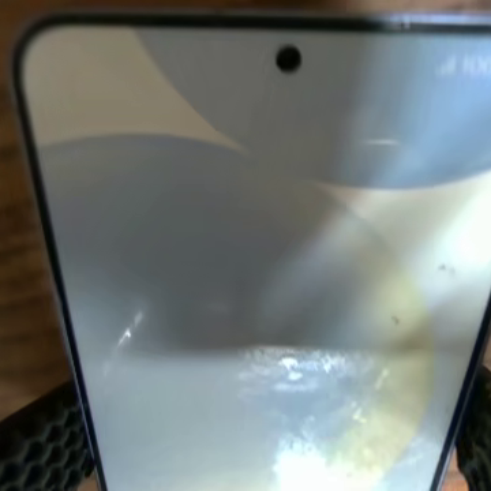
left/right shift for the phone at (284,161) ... 0.5 cm to the right
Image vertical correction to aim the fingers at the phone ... Up
